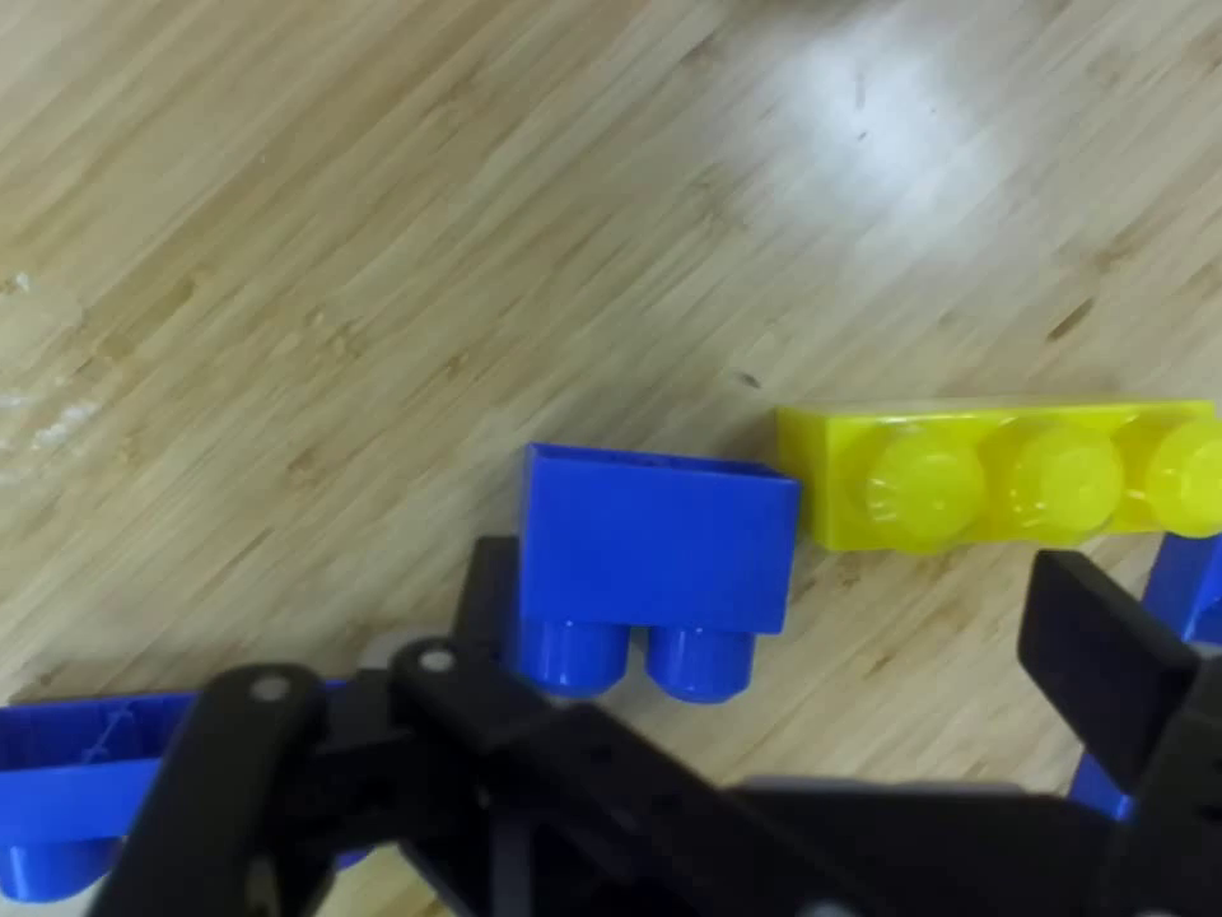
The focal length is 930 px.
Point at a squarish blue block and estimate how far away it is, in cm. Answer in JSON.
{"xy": [662, 543], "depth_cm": 21.6}
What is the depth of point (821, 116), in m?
0.239
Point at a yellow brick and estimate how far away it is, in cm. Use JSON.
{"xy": [993, 476], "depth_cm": 20.4}
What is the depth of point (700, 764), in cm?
26.0
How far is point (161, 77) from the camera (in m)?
0.214
